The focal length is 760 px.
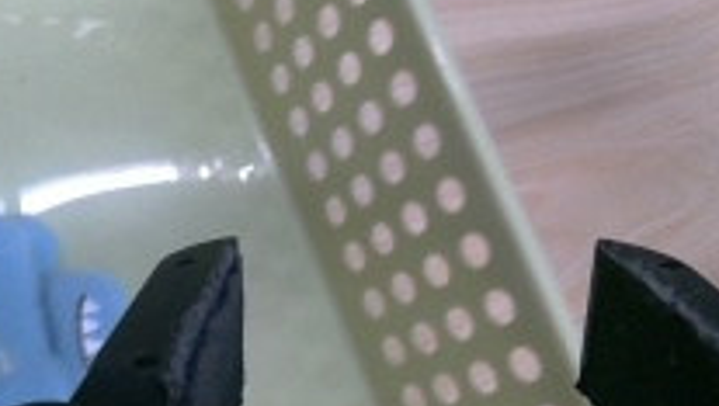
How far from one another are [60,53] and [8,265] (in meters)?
0.075

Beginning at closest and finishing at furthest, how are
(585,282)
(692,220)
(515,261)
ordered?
(515,261)
(585,282)
(692,220)

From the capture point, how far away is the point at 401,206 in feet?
0.670

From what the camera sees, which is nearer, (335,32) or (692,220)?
(335,32)

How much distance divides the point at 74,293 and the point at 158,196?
1.90 inches

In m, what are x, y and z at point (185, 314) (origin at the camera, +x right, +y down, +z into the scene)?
(-0.019, 0.012, 0.080)

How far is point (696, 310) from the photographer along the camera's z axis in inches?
3.17

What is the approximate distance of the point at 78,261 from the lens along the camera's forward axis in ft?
0.680

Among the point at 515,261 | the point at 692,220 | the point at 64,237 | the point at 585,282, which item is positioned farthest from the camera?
the point at 692,220

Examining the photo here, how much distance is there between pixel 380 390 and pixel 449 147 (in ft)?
0.273

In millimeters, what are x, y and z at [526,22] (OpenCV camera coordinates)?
(74, -80, 343)

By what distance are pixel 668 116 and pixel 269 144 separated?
0.218 meters

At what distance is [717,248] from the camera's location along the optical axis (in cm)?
35.0

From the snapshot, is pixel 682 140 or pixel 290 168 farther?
pixel 682 140

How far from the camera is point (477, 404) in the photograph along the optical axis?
0.195 meters

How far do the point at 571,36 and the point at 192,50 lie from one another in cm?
18.7

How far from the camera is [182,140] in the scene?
0.774ft

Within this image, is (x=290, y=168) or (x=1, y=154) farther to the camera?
(x=290, y=168)

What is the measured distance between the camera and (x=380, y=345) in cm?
22.3

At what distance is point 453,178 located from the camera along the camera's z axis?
0.187m

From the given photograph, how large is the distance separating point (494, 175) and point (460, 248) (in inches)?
0.86

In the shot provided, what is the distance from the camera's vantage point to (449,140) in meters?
0.186

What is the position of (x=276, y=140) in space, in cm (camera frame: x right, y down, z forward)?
(-2.7, -2.0, 24.4)
